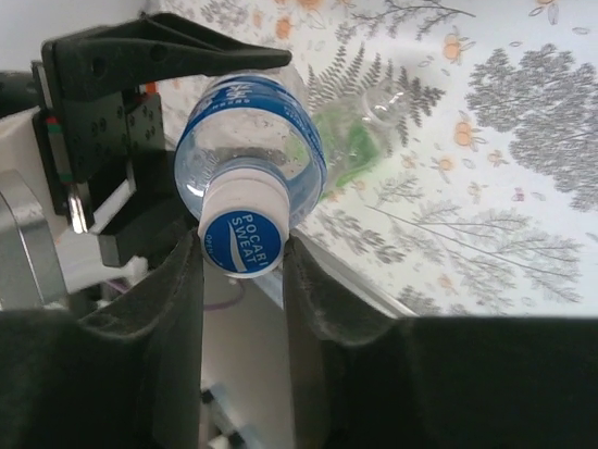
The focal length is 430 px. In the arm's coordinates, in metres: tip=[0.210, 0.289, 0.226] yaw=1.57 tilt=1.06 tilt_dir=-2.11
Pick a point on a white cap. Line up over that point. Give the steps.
White cap: at (246, 209)
Going straight down, the gripper lands at: (542, 143)
Error right in the image ≈ 0.010 m (measured in the arm's xy plane; from this camera angle, the point appears left of the landing spot)
Error up in the image ≈ 0.018 m (measured in the arm's xy plane; from this camera angle, the point appears below the landing spot)
Image right, in the arm's axes = (cos(yaw), sin(yaw)) = (cos(1.57), sin(1.57)) = (0.001, 1.000)
Image up, in the arm's axes = (-sin(yaw), cos(yaw)) = (-1.000, 0.001)
Move = error right × image right + error up × image up = 0.010 × (0.001, 1.000) + 0.018 × (-1.000, 0.001) = (-0.018, 0.010) m
New position = tip + move = (0.210, 0.289) + (-0.018, 0.010) = (0.192, 0.299) m
Length of the move = √((-0.018)² + 0.010²) = 0.021 m
Lined up already (within 0.02 m)? 0.021 ≥ 0.02, so no
